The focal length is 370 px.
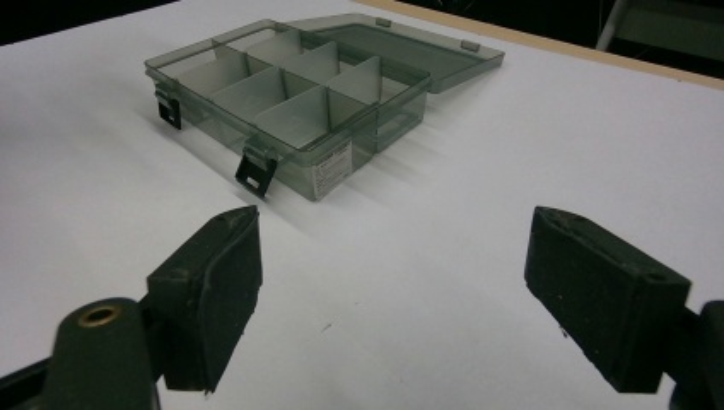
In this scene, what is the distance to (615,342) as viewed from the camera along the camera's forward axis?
0.227ft

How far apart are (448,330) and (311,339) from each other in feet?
0.211

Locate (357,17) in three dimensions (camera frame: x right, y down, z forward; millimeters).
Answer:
(-4, -231, 457)

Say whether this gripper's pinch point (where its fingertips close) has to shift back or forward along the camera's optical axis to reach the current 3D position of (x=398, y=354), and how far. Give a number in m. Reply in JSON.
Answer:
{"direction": "forward", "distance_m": 0.055}

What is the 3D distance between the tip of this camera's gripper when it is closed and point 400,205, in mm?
124

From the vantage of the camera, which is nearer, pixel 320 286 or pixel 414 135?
pixel 320 286

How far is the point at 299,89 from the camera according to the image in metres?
0.284

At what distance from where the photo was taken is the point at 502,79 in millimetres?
350

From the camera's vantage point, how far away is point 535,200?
0.235 m

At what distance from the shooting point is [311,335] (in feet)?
0.572

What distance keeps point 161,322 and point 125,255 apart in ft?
0.583

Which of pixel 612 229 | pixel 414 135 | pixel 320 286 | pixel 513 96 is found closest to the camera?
pixel 320 286

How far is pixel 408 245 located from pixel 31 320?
19.6 centimetres

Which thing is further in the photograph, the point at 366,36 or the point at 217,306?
the point at 366,36

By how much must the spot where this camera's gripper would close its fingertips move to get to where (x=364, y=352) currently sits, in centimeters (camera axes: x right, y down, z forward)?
(-0.7, 6.1, 5.6)

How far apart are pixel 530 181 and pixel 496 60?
16.9 centimetres

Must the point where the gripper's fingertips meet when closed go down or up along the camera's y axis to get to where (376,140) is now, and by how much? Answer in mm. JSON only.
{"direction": "up", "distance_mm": 51}

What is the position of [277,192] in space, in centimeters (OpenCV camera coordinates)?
(-5.5, -0.8, 24.6)

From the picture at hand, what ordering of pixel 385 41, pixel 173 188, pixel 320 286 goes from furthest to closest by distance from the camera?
1. pixel 385 41
2. pixel 173 188
3. pixel 320 286

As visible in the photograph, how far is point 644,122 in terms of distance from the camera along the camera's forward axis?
296mm

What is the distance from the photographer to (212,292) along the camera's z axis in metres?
0.067

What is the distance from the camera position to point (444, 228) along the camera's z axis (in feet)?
0.723

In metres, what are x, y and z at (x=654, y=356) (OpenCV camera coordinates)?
(0.053, 0.027, 0.066)

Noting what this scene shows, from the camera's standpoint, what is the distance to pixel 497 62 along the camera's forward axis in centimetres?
36.3

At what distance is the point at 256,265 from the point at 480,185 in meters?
0.191

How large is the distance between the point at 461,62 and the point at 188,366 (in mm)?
370

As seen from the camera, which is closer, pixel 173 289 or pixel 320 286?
pixel 173 289
